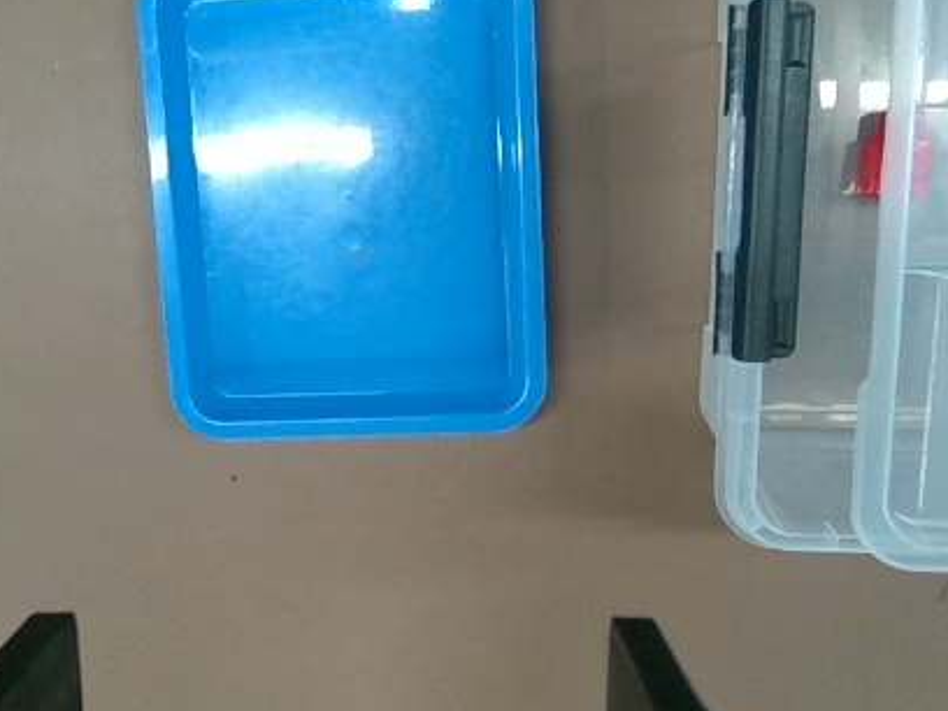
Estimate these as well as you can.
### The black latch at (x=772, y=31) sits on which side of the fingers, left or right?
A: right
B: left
A

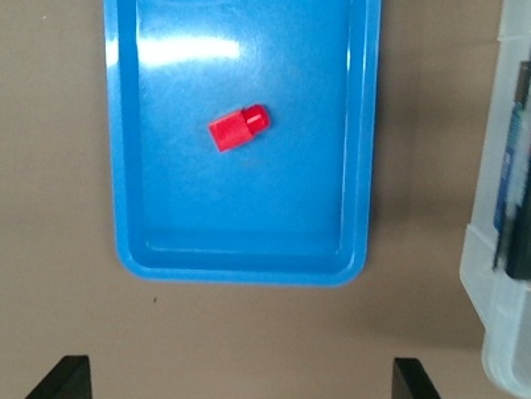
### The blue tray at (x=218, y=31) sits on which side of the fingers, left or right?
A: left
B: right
A

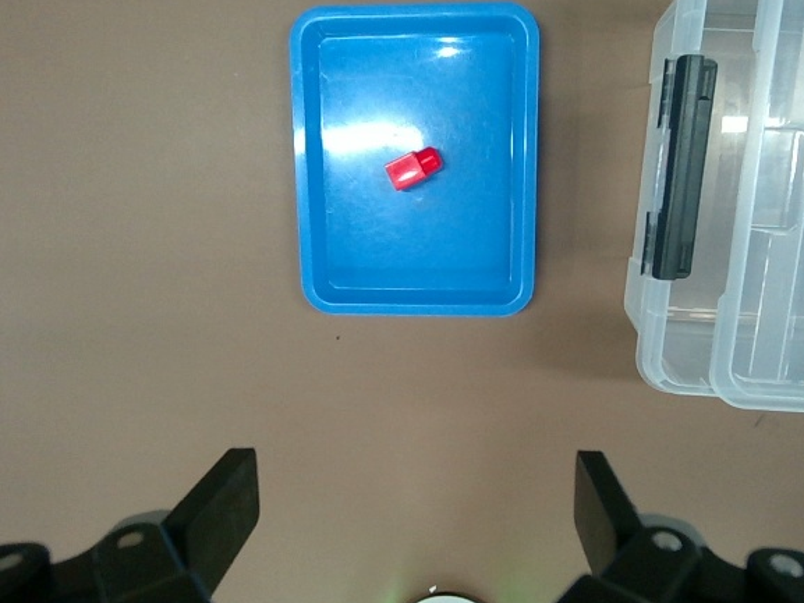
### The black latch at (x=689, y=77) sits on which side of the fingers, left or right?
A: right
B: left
A

